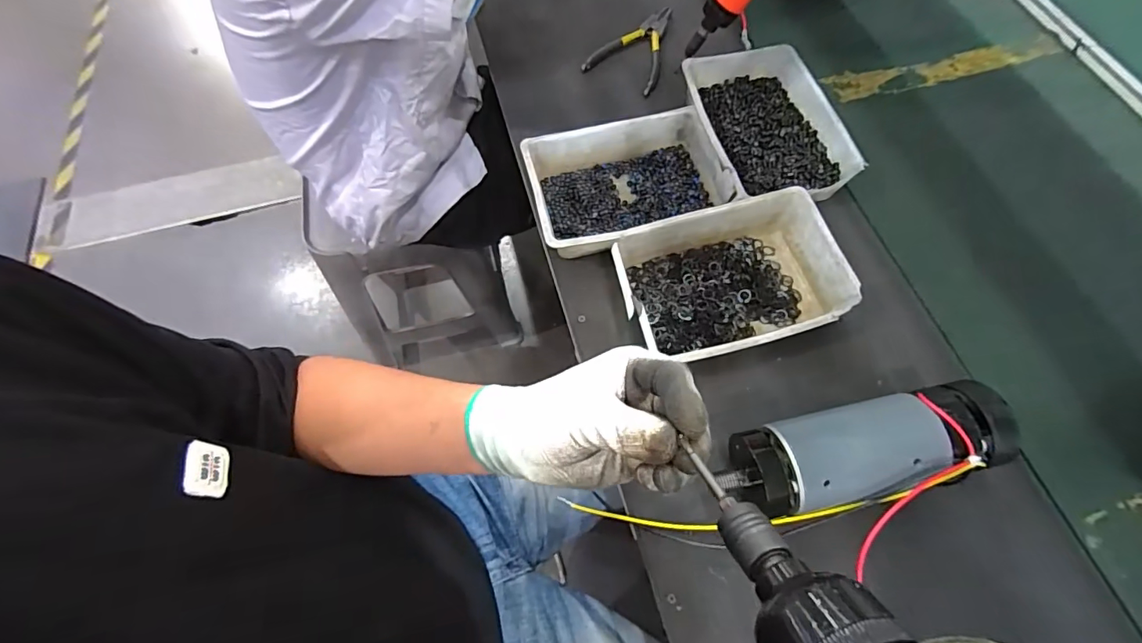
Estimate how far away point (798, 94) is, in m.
0.531
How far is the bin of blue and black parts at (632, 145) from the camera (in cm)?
52.9
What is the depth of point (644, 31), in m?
0.637
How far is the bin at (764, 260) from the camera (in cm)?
47.5
